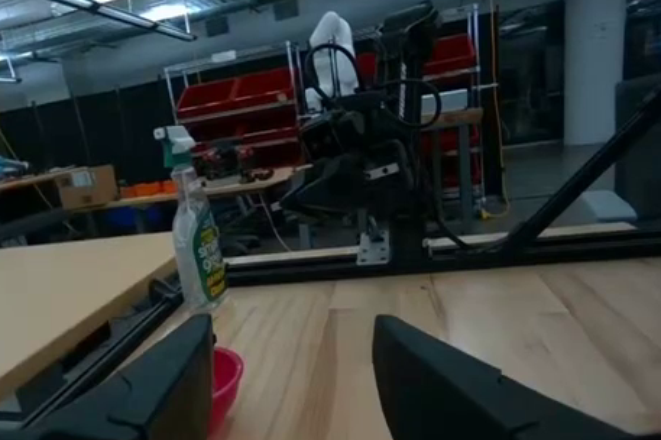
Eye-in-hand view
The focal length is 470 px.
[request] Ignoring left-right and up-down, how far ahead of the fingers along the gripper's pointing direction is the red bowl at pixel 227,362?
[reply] That'd be 29 cm.
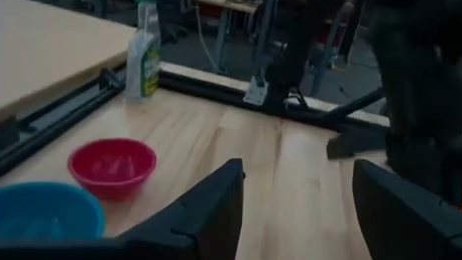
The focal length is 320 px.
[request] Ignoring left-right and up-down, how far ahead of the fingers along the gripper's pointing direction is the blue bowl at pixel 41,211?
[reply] That'd be 23 cm.
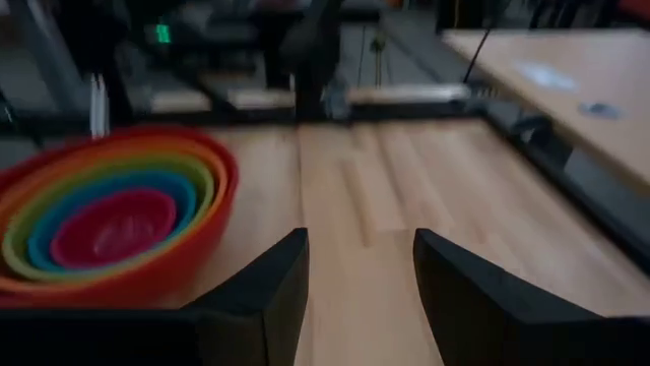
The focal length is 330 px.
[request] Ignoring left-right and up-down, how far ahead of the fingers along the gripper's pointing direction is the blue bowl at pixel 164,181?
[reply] That'd be 26 cm.
